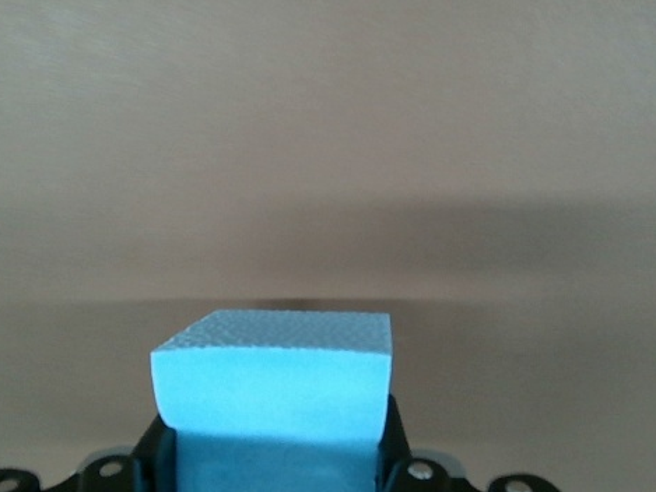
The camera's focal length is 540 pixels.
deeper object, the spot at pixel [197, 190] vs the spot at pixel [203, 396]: The spot at pixel [197, 190].
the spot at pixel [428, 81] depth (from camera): 21.3 centimeters.
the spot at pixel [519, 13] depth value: 20.9 centimeters.
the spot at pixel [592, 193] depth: 22.5 centimeters.
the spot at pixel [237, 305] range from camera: 22.9 centimeters.
